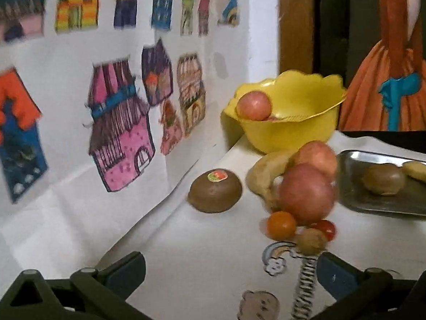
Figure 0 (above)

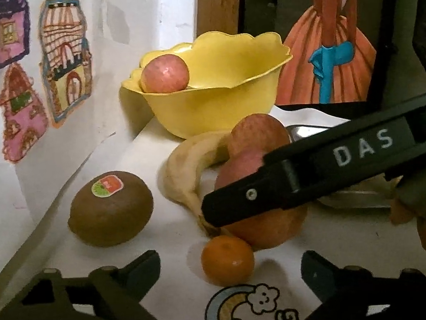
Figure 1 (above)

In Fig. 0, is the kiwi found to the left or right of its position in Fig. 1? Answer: right
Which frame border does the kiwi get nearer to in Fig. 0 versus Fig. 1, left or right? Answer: right
